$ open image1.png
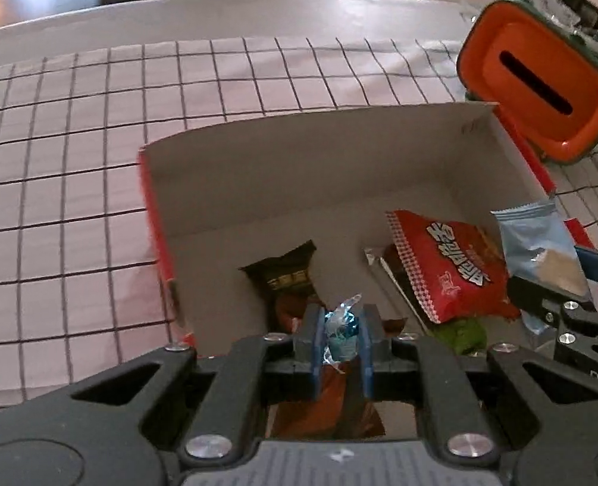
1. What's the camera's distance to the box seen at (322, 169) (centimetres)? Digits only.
33.4
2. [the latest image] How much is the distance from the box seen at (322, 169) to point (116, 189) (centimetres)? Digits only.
17.4
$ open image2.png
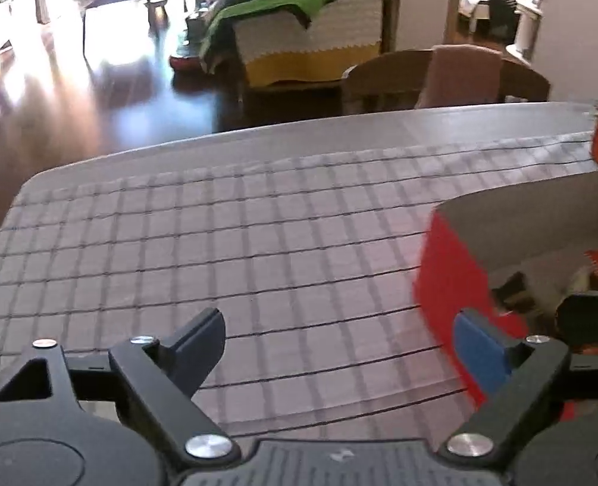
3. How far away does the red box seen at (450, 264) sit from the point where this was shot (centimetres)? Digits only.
34.3
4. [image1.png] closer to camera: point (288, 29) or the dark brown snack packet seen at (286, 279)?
dark brown snack packet seen at (286, 279)
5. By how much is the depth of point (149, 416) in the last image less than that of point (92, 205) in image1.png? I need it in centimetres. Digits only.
27.1
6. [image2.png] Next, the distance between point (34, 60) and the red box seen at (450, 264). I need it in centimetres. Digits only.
397.1
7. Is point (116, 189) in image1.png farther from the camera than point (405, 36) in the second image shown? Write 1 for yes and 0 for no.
0
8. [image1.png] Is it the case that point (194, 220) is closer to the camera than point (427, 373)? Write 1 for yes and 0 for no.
0
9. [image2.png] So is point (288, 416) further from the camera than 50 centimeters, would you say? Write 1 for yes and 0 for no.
0
